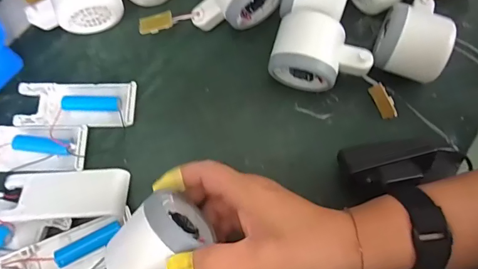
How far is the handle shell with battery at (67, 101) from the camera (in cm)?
35.3
